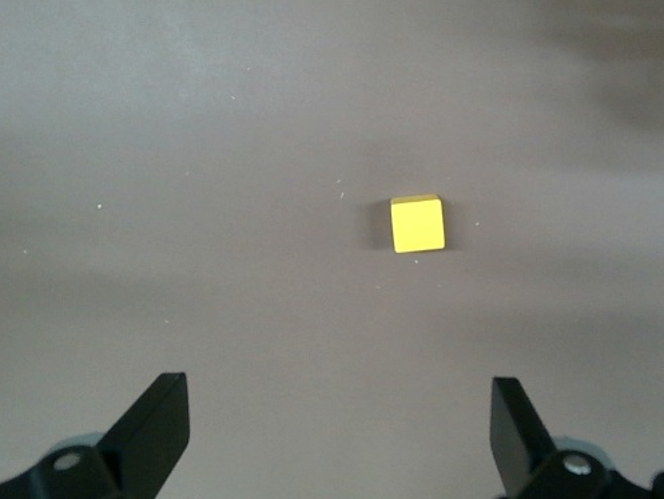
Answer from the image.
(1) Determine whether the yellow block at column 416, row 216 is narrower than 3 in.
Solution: yes
